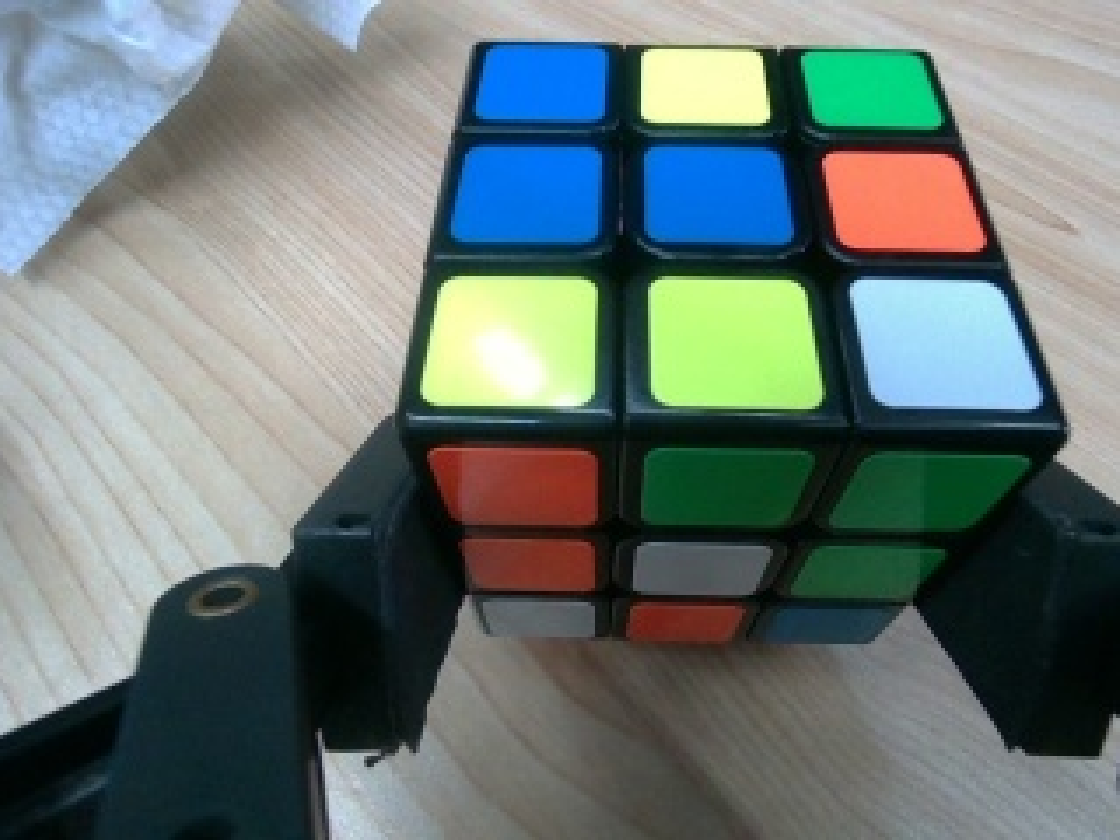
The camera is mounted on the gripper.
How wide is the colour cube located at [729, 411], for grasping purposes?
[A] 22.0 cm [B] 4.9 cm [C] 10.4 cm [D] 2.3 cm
B
